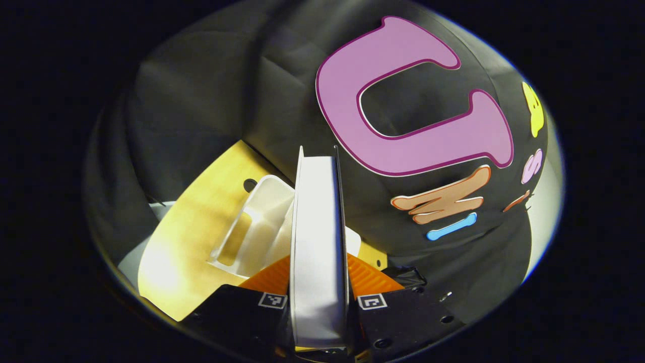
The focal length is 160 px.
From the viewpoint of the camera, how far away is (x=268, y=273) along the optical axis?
0.094 meters

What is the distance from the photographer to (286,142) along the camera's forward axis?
291mm

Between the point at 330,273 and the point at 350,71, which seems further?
the point at 350,71

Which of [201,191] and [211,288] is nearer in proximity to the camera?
[211,288]

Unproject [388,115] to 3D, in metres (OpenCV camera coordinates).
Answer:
(0.089, -0.106, 0.187)

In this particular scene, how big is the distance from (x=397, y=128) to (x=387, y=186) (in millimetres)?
132

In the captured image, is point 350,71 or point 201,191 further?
point 201,191

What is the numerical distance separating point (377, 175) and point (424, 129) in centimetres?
12.6

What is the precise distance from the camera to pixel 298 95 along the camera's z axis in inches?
7.87

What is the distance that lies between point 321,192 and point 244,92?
0.240 meters

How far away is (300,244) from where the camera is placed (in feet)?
0.332

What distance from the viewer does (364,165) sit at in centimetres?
26.5

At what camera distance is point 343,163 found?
0.917 feet

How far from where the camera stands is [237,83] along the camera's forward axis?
0.622 ft

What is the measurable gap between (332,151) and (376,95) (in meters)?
0.133

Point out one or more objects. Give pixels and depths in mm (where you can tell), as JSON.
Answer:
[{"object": "thin white-edged book", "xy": [318, 241], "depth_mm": 104}, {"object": "white plastic slotted bookshelf", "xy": [252, 227]}, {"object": "pale yellow wooden table", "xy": [192, 227], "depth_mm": 221}, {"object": "black cloth wall", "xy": [201, 101]}]

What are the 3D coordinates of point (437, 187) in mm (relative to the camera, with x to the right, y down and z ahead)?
(215, 7, 248)

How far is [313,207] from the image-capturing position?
0.399 feet
